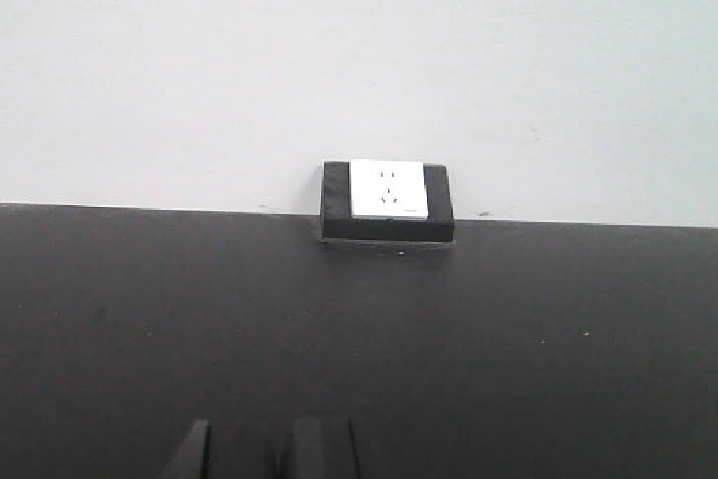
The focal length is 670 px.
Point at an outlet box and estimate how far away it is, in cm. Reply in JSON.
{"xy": [386, 189], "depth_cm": 76.4}
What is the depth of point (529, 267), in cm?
69.1
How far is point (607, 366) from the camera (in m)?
0.51
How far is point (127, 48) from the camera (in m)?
0.76
